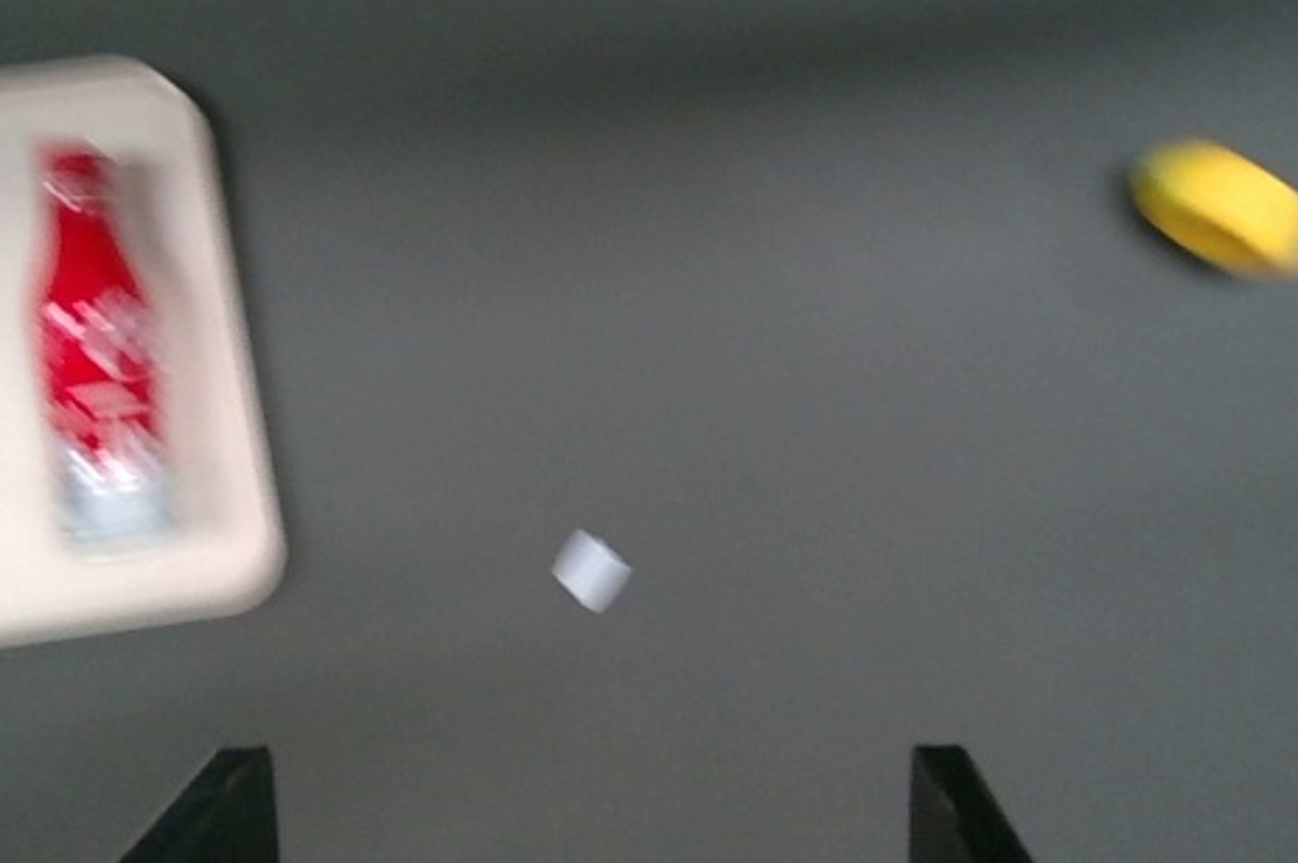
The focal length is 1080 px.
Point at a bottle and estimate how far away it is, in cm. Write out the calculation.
Location: (96, 323)
Opposite edges: (75, 144), (117, 545)
Size in pixels = sqrt((117 - 75)**2 + (545 - 144)**2) = 403 px
Actual size ~ 20.0 cm
Depth = focal length * actual size / size in pixels = 1080 * 20.0 / 403 = 53.6 cm
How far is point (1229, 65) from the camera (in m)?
0.570
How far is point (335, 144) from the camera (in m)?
0.536
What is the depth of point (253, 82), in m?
0.530
